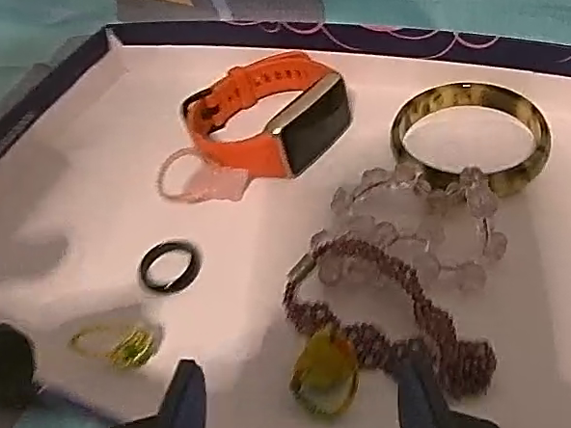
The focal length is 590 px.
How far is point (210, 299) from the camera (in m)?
0.19
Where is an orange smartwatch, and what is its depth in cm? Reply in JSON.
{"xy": [313, 121], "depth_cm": 22.1}
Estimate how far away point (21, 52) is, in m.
0.38
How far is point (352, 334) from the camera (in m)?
0.17
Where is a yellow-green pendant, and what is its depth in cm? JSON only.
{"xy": [324, 382], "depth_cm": 15.9}
